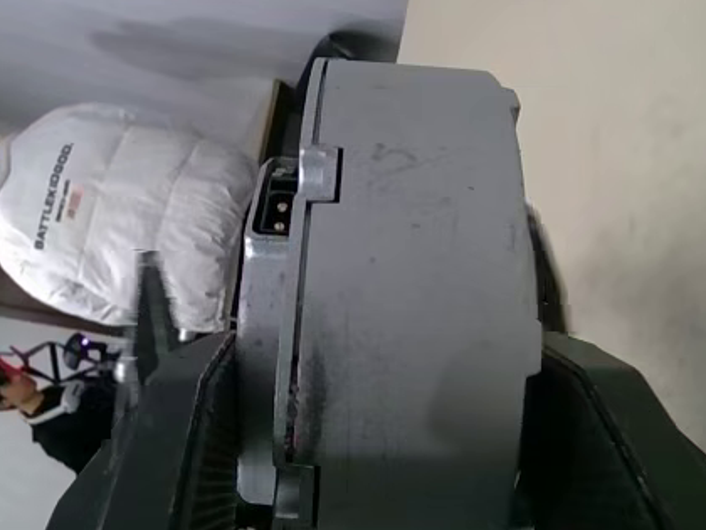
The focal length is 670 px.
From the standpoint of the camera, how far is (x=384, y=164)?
0.090 m

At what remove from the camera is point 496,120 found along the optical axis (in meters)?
0.097

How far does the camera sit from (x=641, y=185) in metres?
0.325

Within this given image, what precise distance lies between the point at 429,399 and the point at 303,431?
0.015m

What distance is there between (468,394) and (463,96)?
0.150 feet

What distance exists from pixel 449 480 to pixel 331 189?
0.127 feet

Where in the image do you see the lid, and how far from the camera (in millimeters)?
[274,295], 87 millimeters

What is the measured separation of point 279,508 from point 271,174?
0.050 m

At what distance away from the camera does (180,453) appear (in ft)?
0.211

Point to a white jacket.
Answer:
(96, 209)

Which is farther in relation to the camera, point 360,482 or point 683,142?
point 683,142

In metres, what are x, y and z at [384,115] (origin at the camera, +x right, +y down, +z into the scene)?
(0.004, -0.021, 0.096)

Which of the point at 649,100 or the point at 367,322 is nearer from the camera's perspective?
the point at 367,322

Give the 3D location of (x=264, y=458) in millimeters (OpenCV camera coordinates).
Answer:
(-12, 26, 87)

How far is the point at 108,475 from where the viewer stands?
0.069 m

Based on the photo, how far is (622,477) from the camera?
6.7 cm

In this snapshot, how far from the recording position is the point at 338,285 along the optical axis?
80mm

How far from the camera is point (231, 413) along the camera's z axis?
82 mm
